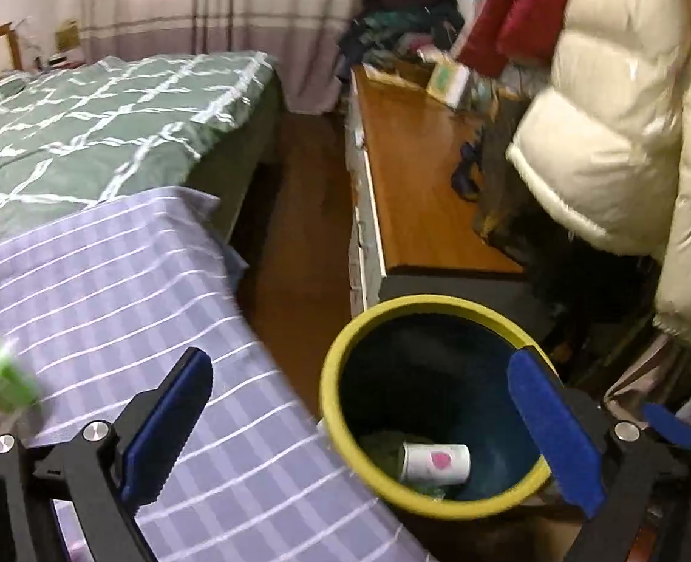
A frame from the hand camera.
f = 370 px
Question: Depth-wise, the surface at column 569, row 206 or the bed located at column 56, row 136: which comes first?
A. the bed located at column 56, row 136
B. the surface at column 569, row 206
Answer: B.

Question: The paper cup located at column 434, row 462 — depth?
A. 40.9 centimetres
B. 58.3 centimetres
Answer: A.

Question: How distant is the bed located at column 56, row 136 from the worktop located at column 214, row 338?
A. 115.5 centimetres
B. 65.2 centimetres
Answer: A.

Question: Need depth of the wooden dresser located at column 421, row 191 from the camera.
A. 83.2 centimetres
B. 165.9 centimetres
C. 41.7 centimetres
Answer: A.

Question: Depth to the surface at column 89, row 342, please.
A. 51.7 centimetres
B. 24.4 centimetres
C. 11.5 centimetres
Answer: B.

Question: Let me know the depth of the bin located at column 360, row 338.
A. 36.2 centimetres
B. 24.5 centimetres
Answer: A.

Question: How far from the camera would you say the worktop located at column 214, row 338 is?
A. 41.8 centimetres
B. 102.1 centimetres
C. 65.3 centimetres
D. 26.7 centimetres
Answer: D.

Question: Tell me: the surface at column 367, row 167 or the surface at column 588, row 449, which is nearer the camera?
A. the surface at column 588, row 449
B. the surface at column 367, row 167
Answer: A.

